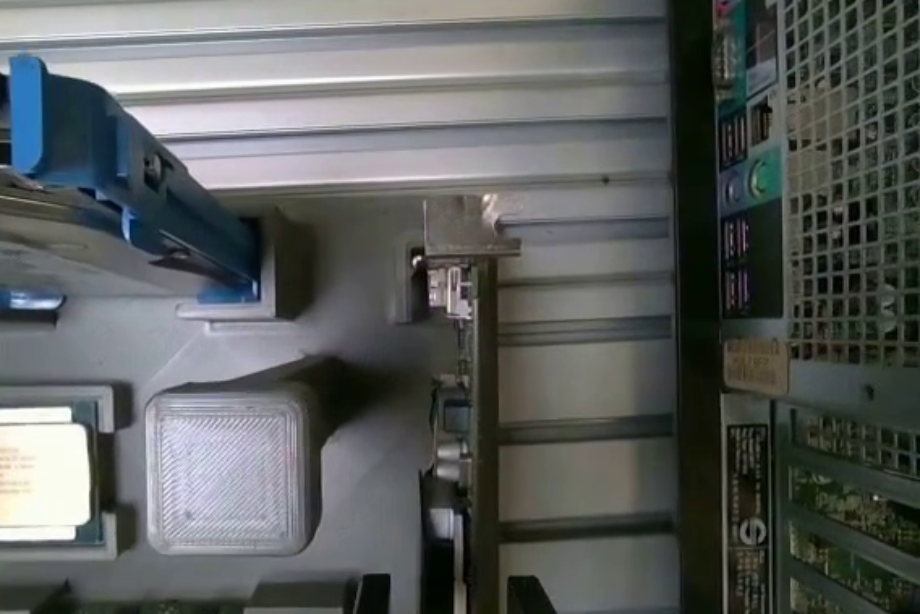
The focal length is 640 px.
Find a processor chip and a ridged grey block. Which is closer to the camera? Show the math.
Processor chip: at (33, 469), depth: about 22.7 cm
Ridged grey block: at (230, 469), depth: about 10.5 cm
Compare the depths: 10.5 < 22.7
Closer: ridged grey block
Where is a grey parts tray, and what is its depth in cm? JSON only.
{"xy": [352, 488], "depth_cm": 24.6}
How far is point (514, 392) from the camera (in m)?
0.251
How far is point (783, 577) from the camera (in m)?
0.232
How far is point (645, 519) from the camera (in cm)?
25.3
